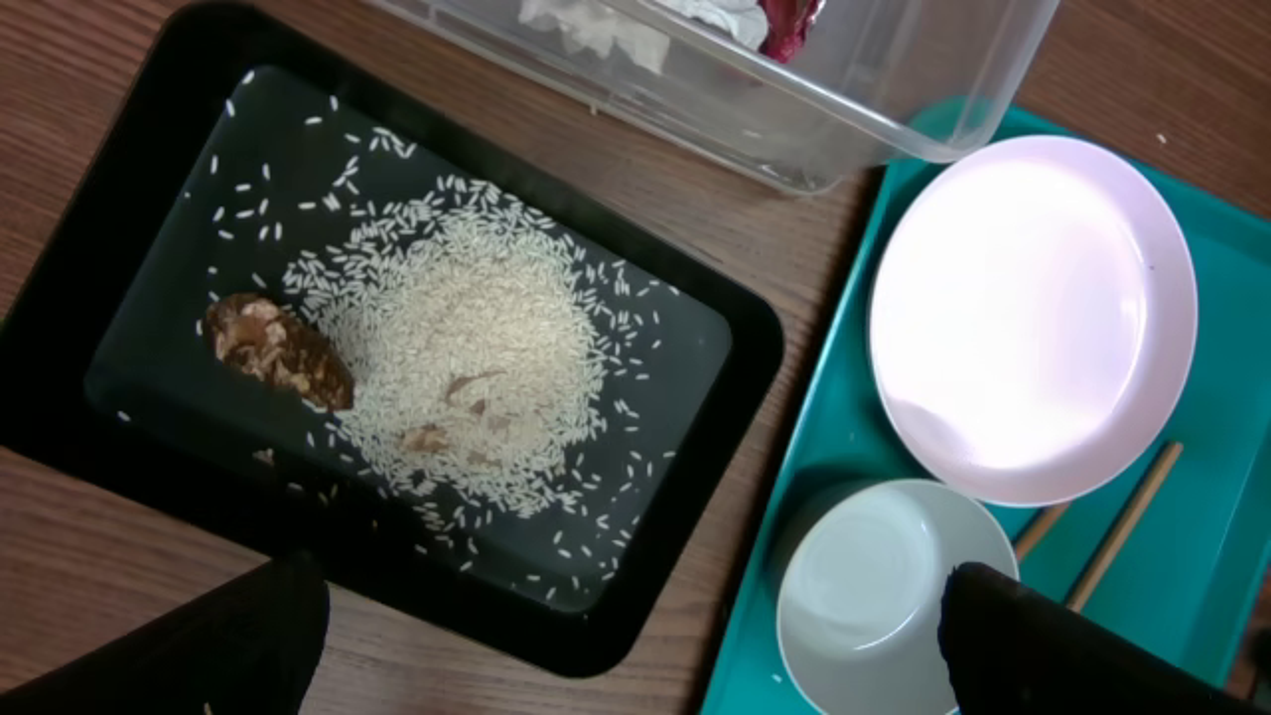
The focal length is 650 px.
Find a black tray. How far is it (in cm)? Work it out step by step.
Position in the image: (122, 279)
Edges: (75, 198), (691, 529)
Size in pixels = sqrt((691 - 75)^2 + (529 - 198)^2) = 699 px
Physical size ≈ 27.0 cm
Distance = focal length * physical size / size in pixels = 650 * 27.0 / 699 = 25.1 cm
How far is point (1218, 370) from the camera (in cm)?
36.7
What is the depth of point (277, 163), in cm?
27.4
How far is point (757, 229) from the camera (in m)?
0.32
